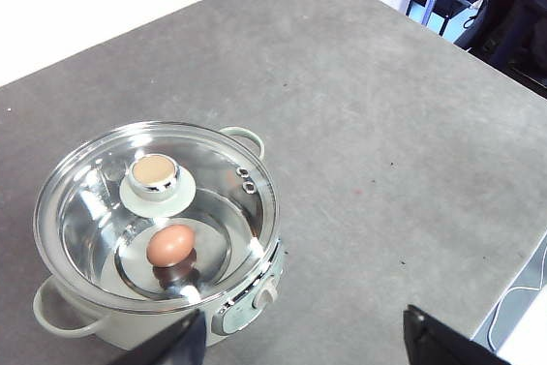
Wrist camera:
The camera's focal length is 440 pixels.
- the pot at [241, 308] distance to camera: 44.4cm
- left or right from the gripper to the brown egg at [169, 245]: left
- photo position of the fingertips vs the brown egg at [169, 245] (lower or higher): lower
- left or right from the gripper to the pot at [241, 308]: left
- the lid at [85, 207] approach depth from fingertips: 34.6cm
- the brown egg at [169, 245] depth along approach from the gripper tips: 34.3cm
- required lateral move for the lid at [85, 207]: left
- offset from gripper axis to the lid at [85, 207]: left: 23.9cm and down: 7.1cm
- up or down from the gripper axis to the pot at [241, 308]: down
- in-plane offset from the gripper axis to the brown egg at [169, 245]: left: 15.1cm and down: 11.4cm
